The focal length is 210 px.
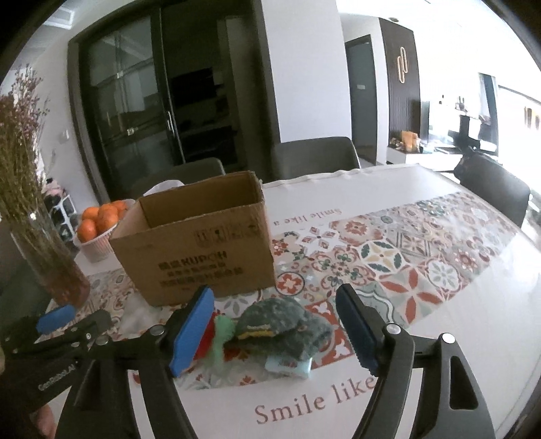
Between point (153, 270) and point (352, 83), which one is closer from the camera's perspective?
point (153, 270)

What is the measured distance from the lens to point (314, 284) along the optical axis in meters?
0.331

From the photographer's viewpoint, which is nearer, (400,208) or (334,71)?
(400,208)

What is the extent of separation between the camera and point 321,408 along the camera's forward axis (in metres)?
0.171

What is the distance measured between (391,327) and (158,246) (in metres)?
0.271

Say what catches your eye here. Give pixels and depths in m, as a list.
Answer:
- green-grey knitted soft toy [284,326]: 0.207 m
- light blue packet [289,366]: 0.200 m

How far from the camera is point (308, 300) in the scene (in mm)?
307

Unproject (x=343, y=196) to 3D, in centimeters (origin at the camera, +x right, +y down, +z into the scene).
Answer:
(20.0, -10.3, 56.7)

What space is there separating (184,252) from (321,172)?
2.132 ft

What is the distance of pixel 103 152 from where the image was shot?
46.95 inches

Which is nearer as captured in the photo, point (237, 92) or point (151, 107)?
point (151, 107)

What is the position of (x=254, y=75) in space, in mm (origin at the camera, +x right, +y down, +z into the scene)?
(-150, -1224, 1277)

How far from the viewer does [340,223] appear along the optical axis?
1.518 feet

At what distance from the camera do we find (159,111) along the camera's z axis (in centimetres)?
117.3

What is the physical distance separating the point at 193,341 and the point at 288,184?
63.4cm

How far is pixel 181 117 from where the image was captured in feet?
4.292

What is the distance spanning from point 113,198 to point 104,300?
1.572 meters

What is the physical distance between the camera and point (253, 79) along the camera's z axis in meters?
1.298
